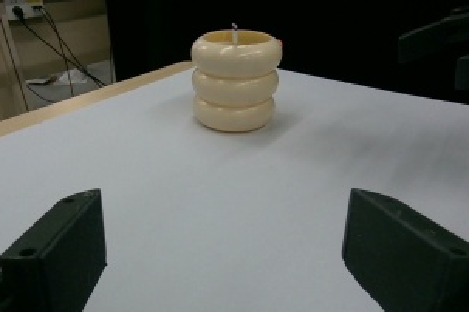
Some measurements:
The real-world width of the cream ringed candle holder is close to 3.8 in.
